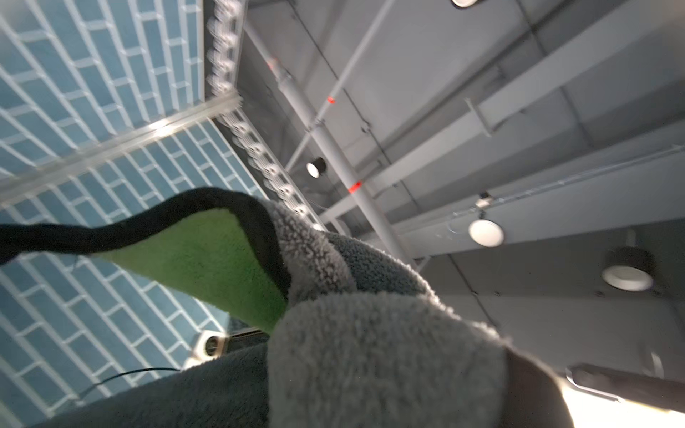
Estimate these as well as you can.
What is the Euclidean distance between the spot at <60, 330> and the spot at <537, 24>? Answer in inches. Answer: 91.3 inches
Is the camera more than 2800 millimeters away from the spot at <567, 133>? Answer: no
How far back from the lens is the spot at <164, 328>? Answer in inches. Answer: 24.0 inches
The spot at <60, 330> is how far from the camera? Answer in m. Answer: 0.525 meters
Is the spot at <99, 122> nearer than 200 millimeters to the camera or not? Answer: no
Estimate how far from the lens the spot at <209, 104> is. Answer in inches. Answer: 28.7 inches
